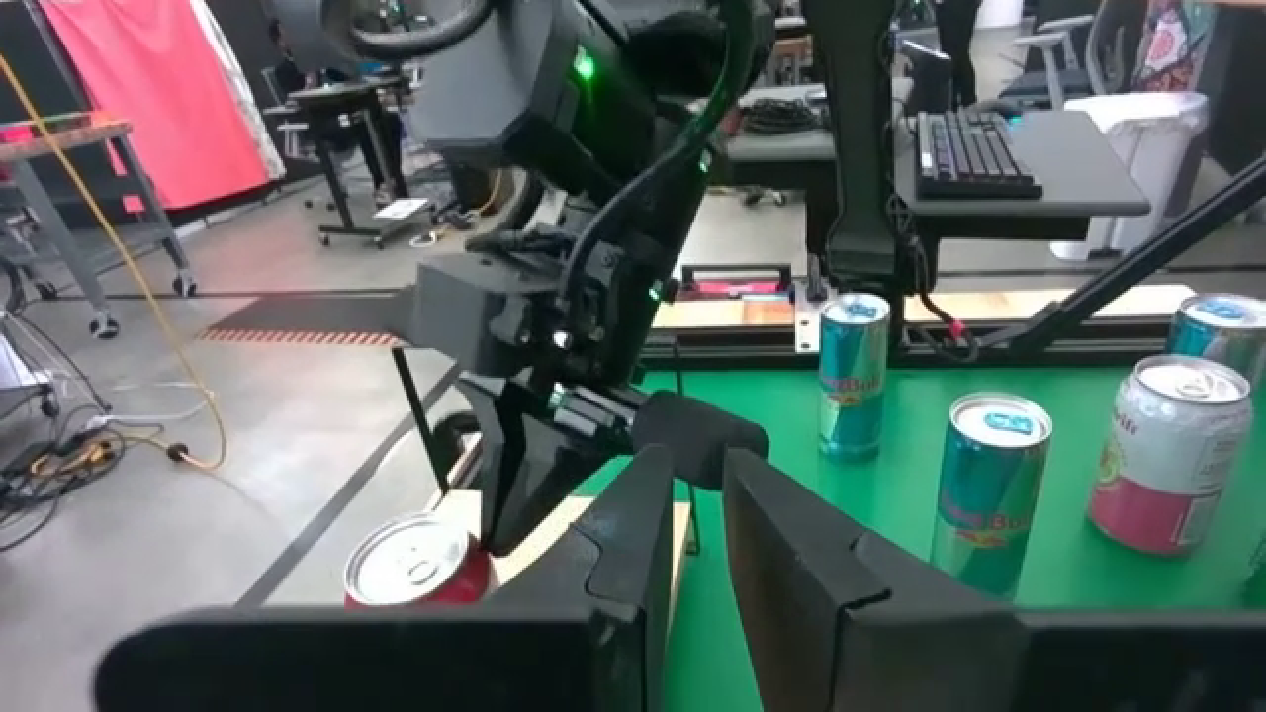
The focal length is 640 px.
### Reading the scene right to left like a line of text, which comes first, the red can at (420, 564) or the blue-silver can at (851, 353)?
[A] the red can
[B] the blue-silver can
[B]

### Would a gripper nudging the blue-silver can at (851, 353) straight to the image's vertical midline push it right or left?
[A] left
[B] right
[A]

